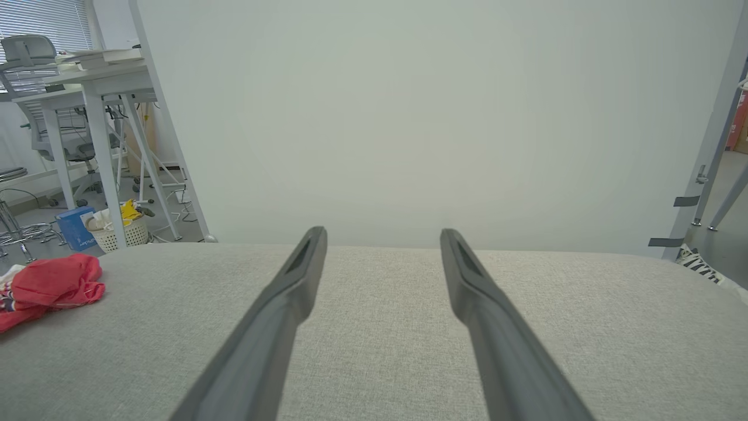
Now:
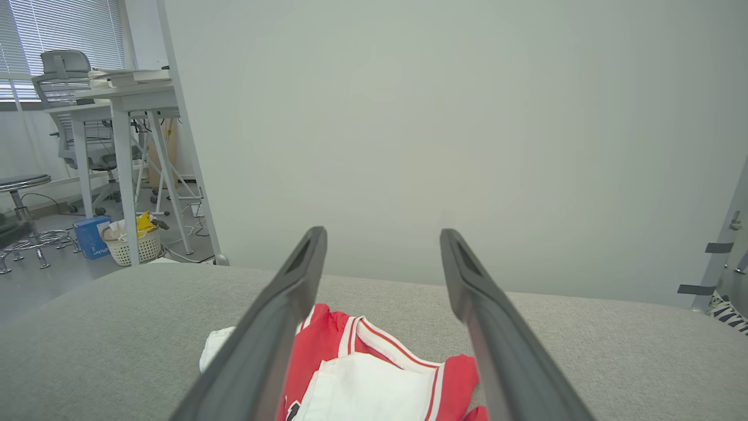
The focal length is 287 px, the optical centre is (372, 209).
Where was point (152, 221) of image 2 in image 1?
[136, 208]
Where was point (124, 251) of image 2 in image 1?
[110, 240]
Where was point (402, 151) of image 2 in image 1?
[383, 121]
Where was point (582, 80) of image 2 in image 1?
[555, 42]
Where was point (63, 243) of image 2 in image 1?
[48, 237]
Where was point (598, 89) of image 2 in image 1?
[570, 51]
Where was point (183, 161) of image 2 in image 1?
[163, 148]
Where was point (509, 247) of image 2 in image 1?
[490, 211]
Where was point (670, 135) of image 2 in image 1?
[639, 94]
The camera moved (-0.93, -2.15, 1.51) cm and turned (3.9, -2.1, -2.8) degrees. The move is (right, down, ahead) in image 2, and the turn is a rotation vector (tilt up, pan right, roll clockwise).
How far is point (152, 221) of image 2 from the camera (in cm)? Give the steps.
Match in image 1: (136, 208)
Lens distortion: small
Without the rotation = (136, 208) rotated by (-3.9, 2.1, 2.8) degrees = (153, 216)
Shift in y = 216 − 221 = -5 px, too small to triangulate
Depth by eye ≈ 145.5 cm
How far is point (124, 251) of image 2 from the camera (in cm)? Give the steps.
Match in image 1: (110, 240)
Lens distortion: too large to triangulate
Depth by eye ≈ 135.5 cm
